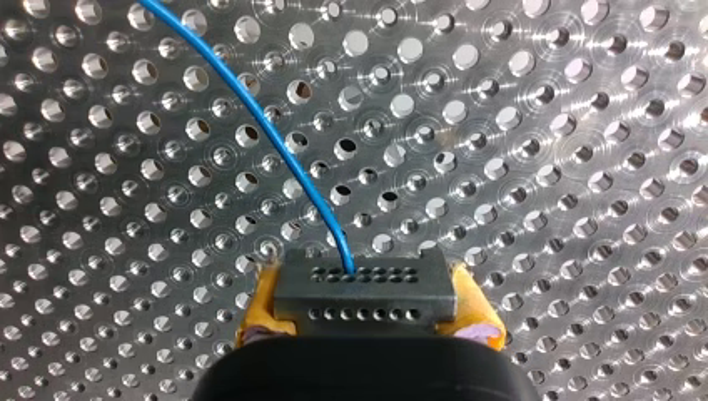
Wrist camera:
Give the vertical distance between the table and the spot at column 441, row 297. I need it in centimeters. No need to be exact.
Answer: approx. 10 cm
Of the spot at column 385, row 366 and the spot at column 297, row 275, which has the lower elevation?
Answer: the spot at column 297, row 275
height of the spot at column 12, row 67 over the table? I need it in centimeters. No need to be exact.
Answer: approx. 0 cm
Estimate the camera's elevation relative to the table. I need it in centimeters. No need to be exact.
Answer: approx. 19 cm
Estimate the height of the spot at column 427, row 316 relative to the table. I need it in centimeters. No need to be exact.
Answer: approx. 10 cm
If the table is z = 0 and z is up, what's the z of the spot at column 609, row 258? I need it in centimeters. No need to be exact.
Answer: approx. 0 cm
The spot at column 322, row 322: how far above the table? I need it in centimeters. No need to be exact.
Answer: approx. 10 cm
